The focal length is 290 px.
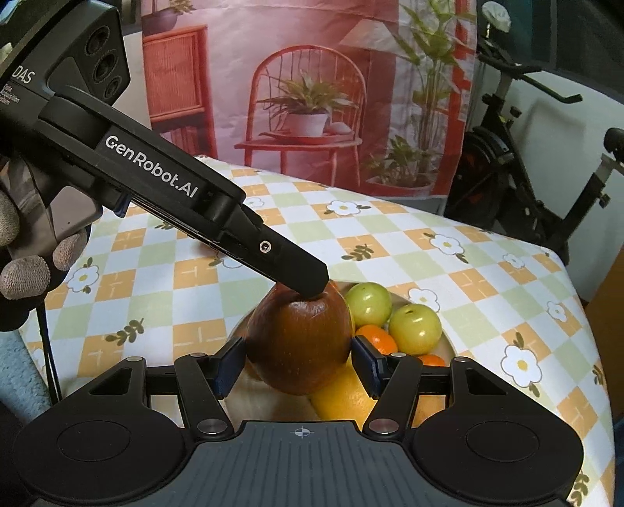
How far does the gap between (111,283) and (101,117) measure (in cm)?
32.0

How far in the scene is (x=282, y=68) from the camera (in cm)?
76.2

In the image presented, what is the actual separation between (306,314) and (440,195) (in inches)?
52.66

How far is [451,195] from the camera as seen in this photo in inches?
50.72

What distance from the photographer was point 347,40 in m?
0.728

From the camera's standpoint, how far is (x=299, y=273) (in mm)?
124

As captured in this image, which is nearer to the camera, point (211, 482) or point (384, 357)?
point (211, 482)

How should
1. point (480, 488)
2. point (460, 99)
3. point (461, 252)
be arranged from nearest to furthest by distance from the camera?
point (480, 488) → point (461, 252) → point (460, 99)

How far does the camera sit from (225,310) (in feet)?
0.967

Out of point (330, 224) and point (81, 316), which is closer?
point (81, 316)

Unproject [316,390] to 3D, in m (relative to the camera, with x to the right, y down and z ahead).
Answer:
(0.009, 0.058, 0.136)

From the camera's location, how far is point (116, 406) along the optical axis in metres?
0.057

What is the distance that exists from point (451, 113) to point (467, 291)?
103.1 cm

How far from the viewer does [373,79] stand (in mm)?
839

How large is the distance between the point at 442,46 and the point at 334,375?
123.6 cm

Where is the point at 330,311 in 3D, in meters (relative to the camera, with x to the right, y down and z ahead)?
(0.014, 0.017, 0.126)

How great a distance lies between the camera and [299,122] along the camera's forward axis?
2.948ft

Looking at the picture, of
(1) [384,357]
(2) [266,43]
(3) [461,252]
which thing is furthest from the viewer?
(2) [266,43]

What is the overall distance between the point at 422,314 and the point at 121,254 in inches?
15.48

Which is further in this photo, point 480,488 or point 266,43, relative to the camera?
point 266,43

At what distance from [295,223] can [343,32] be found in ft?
2.560

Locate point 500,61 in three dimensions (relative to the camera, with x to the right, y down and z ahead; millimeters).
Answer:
(729, -763, 643)

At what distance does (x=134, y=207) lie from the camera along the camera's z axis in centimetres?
48.2
